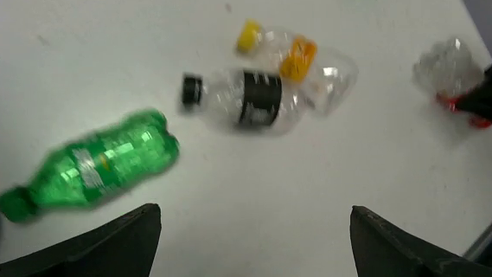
When pixel columns are numbered from the right, which object has the smaller column index, the black-capped bottle near (234, 99) or the green bottle near (108, 161)? -> the black-capped bottle
Assuming x increases rightward, does the green bottle near (108, 161) have a smaller x-coordinate than the image's centre pixel? -> yes
Plotting raw top-origin pixel (x, y) centers on a standard y-up chart, which point sits nearer the chart's bottom, the black-capped bottle near (234, 99) or the green bottle near (108, 161)? -> the black-capped bottle
